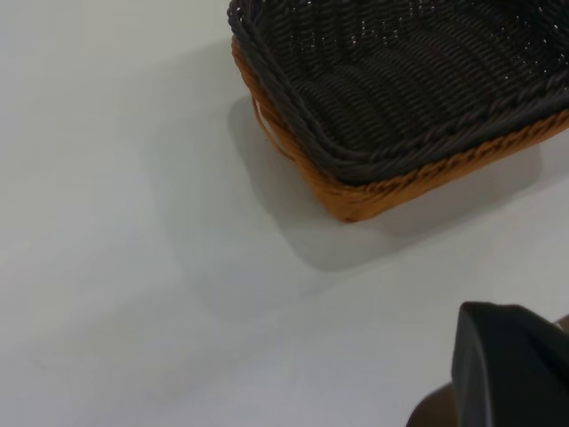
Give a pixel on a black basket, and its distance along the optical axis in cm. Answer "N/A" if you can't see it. (x=400, y=80), 49.8 cm
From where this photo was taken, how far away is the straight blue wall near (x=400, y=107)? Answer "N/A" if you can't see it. N/A
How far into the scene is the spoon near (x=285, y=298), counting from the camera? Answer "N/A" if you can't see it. N/A
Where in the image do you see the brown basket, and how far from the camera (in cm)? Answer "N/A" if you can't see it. (x=356, y=197), 38.8 cm
